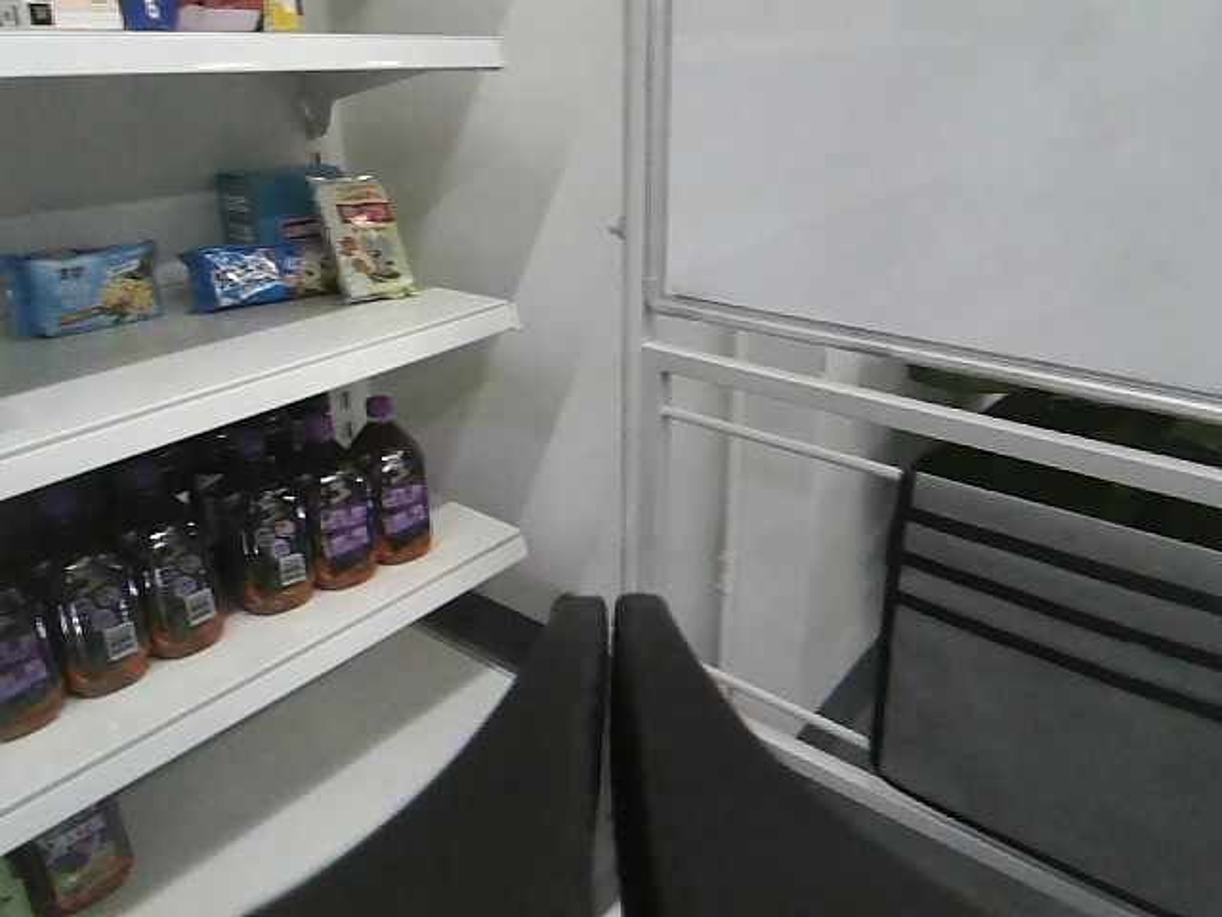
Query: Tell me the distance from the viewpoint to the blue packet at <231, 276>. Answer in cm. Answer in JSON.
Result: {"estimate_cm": 109.3}
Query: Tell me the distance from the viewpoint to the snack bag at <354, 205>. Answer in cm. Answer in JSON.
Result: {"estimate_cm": 113.0}
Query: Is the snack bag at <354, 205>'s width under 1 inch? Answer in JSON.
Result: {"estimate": false}
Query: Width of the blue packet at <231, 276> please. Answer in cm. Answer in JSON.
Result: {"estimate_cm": 7.0}
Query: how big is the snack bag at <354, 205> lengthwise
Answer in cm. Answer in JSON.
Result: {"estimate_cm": 15.2}
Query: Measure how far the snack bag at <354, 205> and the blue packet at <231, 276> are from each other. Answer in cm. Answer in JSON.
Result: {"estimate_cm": 16.3}
